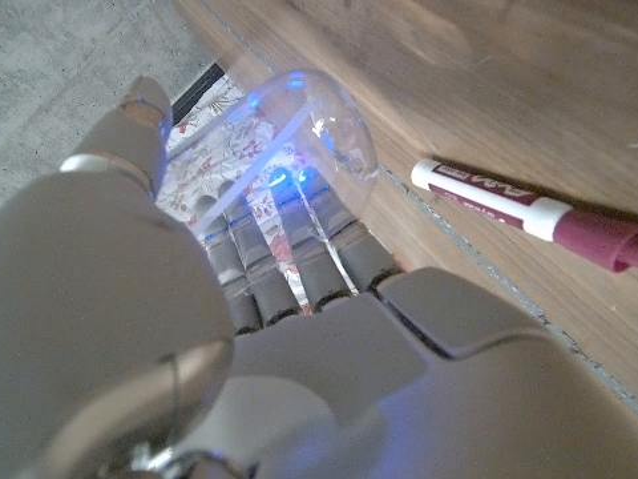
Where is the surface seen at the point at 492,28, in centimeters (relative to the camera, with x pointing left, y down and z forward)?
(-6.3, -7.2, 12.2)

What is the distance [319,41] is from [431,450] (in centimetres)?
25.0

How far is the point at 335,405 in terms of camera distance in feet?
0.200

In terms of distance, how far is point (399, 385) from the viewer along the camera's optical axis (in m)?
0.063

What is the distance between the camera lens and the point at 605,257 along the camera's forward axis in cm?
13.0

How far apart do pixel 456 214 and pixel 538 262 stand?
61 mm

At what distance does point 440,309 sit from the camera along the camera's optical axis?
7.6 centimetres

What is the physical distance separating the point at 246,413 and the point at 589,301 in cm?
20.9

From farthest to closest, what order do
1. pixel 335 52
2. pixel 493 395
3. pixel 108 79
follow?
1. pixel 108 79
2. pixel 335 52
3. pixel 493 395

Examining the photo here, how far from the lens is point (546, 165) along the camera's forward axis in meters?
0.146

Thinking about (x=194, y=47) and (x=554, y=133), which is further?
(x=194, y=47)

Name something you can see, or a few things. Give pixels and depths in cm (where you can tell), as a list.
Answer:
- marker (532, 214): 15.3 cm
- clear spray bottle (286, 148)

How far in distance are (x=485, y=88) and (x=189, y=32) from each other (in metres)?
0.839

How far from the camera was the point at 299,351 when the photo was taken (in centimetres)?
6.9

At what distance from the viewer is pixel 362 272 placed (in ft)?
0.339

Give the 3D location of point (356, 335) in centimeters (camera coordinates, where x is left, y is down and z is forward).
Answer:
(-0.8, 2.1, 7.2)

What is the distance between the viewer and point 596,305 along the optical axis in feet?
0.613

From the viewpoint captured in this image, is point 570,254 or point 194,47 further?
point 194,47
